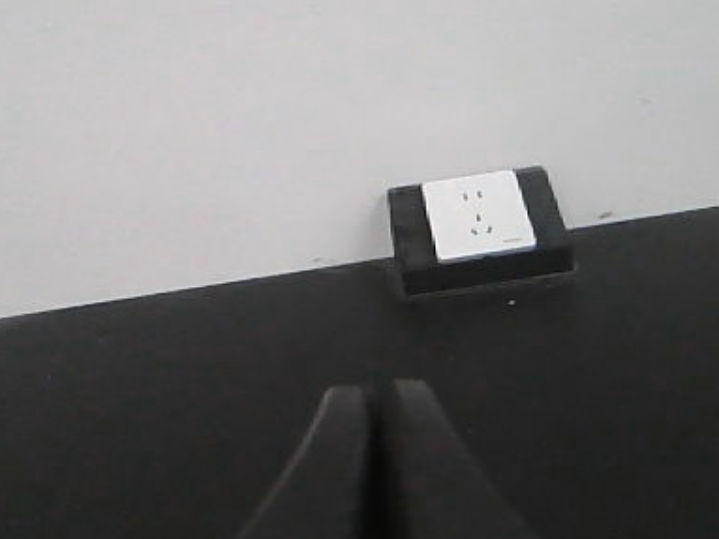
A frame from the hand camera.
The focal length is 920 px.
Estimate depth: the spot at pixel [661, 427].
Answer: I'd estimate 56 cm.
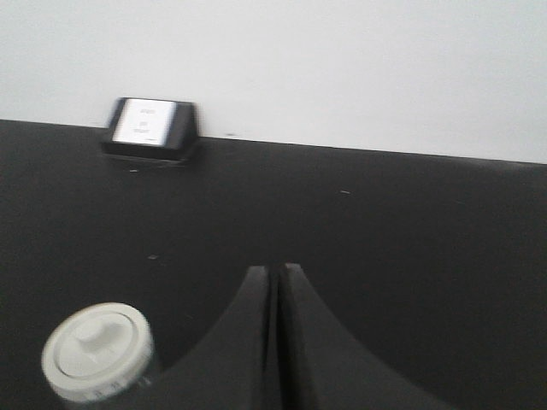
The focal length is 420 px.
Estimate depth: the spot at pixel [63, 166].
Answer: I'd estimate 71 cm.
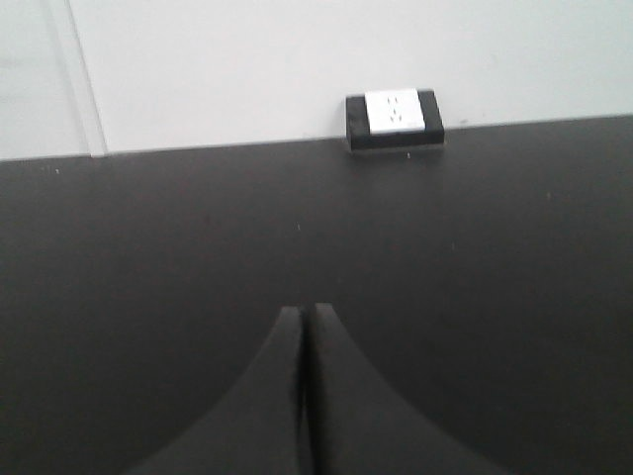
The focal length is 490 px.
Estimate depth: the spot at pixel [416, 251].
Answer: I'd estimate 47 cm.
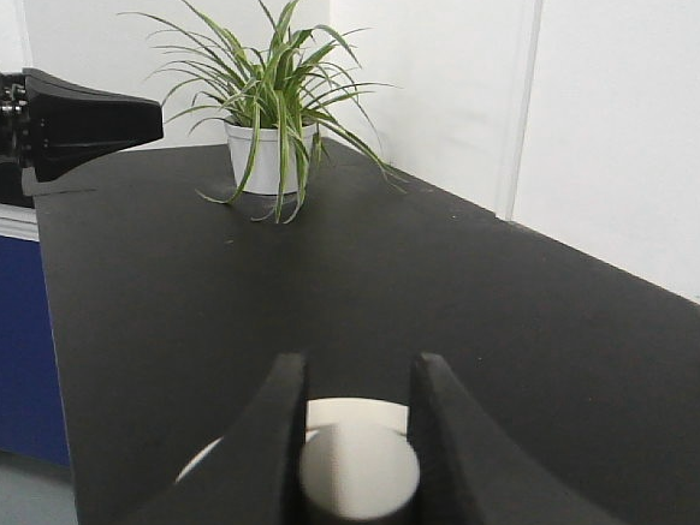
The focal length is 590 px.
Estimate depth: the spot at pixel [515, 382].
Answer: I'd estimate 60 cm.
